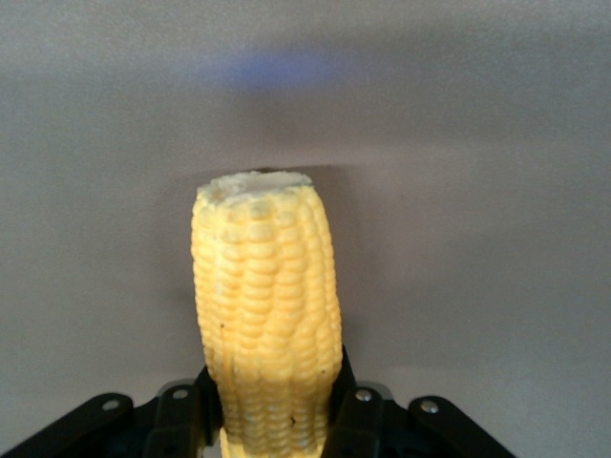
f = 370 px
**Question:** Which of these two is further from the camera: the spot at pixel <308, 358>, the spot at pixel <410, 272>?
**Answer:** the spot at pixel <410, 272>

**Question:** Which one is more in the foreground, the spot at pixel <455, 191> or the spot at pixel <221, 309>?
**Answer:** the spot at pixel <221, 309>

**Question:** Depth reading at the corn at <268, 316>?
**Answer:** 4.1 in

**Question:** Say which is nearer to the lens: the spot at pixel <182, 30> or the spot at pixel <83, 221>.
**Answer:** the spot at pixel <182, 30>

